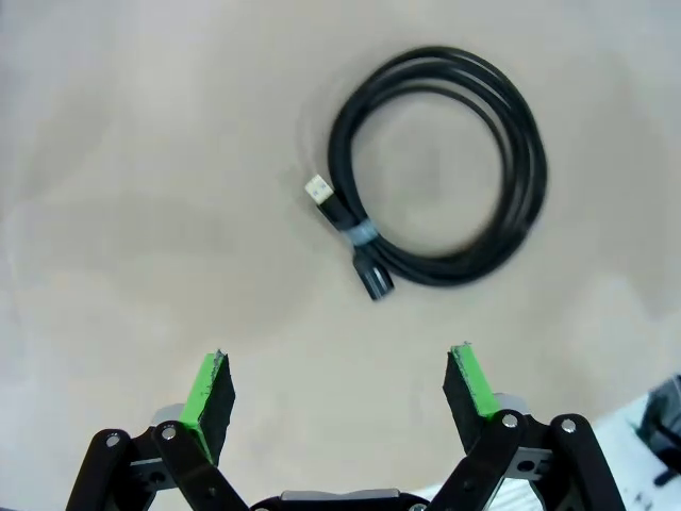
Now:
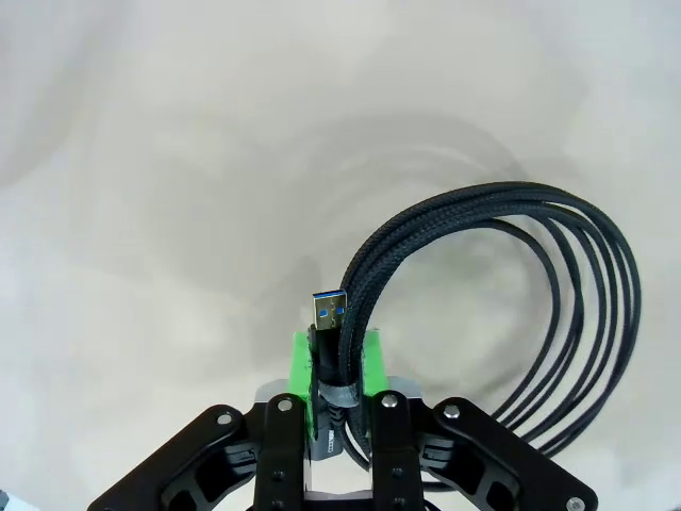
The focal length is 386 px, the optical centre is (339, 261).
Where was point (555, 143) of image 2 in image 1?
[463, 33]
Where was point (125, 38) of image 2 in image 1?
[137, 46]
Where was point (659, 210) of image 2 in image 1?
[565, 61]
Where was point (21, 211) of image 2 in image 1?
[73, 201]
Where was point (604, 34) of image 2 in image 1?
out of view
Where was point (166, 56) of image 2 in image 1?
[174, 49]
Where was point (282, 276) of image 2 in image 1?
[301, 176]
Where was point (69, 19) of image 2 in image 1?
[83, 45]
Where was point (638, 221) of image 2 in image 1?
[551, 73]
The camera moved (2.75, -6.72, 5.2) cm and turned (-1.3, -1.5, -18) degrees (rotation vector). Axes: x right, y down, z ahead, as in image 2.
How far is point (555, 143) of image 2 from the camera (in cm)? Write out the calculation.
Match in image 1: (463, 33)
Lens distortion: too large to triangulate
Estimated depth: about 16.6 cm
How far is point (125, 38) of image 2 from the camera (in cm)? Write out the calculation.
Match in image 1: (137, 46)
Lens distortion: too large to triangulate
Estimated depth: about 14.1 cm
